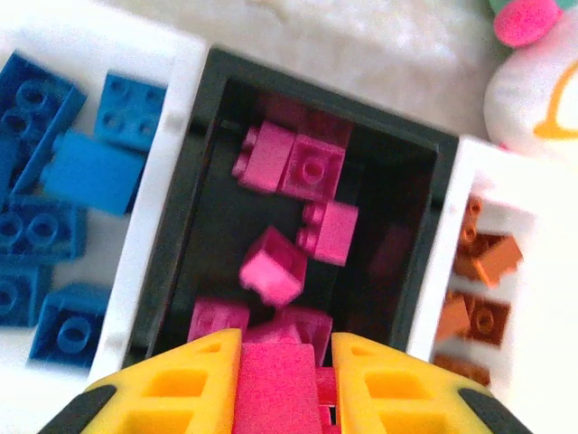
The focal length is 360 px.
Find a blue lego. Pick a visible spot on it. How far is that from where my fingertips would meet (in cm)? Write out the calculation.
Where the fingertips would meet: at (286, 349), depth ≈ 9.4 cm
Blue lego: at (131, 104), depth ≈ 16.9 cm
Ahead = object depth − fingertip depth = 16.9 − 9.4 = 7.5 cm
Right of the fingertips ≈ -7.4 cm
Down from the fingertips ≈ -9.0 cm
Total distance = √(ahead² + right² + down²) = √(7.5² + (-7.4)² + (-9.0)²) = 13.9 cm
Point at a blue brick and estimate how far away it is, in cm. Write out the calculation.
Pixel: (93, 174)
Opposite edges: (82, 203), (102, 143)
Apparent span = √((102 − 82)² + (203 − 143)²) = 63 px
Actual span ≈ 3.1 cm
Distance = focal length × actual span / apparent span = 360 × 3.1 / 63 = 17.7 cm
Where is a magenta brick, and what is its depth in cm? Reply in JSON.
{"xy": [274, 267], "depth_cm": 19.0}
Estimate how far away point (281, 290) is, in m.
0.194
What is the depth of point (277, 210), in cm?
22.5
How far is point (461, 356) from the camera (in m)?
0.254
